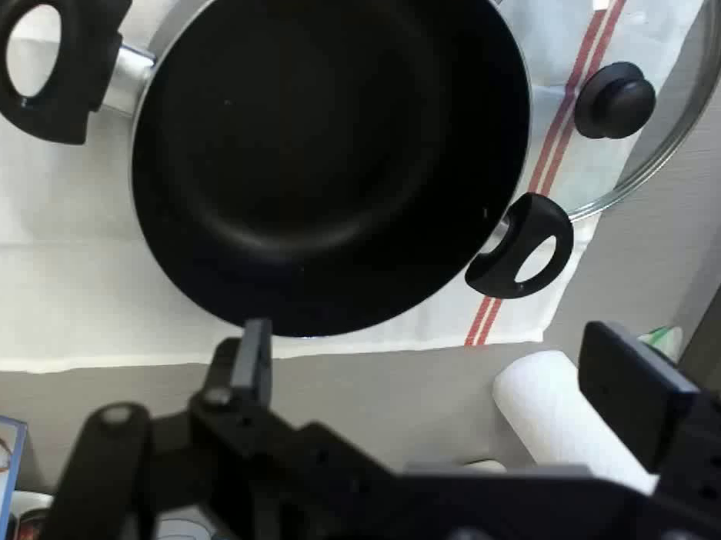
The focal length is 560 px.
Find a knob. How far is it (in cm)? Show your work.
Location: (617, 104)
Edge pixels: (615, 62), (615, 138)
Span in pixels = 138 − 62 = 76 px
True span ≈ 6.2 cm
Distance = focal length × true span ÷ span in pixels = 560 × 6.2 ÷ 76 = 45.7 cm
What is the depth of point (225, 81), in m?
0.39
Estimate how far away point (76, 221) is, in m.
0.42
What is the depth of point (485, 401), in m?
0.67
